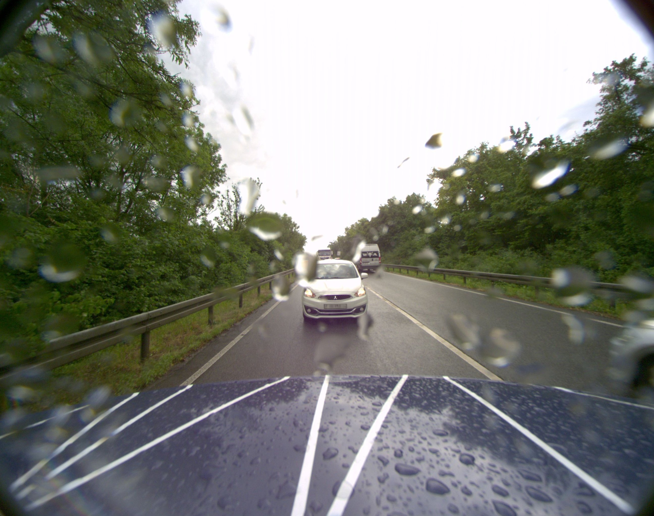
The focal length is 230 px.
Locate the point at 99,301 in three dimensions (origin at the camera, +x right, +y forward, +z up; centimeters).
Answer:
(-519, 521, -94)

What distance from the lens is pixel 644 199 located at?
304 inches

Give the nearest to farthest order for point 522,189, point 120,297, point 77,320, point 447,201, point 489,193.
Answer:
point 77,320, point 120,297, point 522,189, point 489,193, point 447,201

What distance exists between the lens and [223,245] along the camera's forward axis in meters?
13.2

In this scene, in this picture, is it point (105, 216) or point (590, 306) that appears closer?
point (590, 306)

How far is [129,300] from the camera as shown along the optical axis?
5822 millimetres

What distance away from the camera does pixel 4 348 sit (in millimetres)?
2549

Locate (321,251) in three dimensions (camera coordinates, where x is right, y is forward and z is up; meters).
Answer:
(-1.30, 41.50, 1.67)

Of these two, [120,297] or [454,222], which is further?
[454,222]

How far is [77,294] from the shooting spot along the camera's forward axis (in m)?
4.96

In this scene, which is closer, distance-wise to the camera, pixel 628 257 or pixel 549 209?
pixel 628 257

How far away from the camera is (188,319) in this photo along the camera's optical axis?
14.9 feet

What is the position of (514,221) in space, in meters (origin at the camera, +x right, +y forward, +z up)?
(10.81, 13.30, 2.25)

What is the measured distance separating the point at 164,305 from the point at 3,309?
4190mm

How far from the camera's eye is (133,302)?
5808 mm

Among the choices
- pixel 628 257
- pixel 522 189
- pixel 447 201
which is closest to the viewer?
pixel 628 257

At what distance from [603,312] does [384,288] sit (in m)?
7.43

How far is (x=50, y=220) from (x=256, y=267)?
8.73 meters

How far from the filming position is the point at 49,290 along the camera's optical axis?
4463mm

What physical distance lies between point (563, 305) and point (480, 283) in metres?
5.48

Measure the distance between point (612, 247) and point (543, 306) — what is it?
4.17 m

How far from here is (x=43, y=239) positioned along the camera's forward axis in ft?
17.7

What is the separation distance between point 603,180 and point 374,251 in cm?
1348
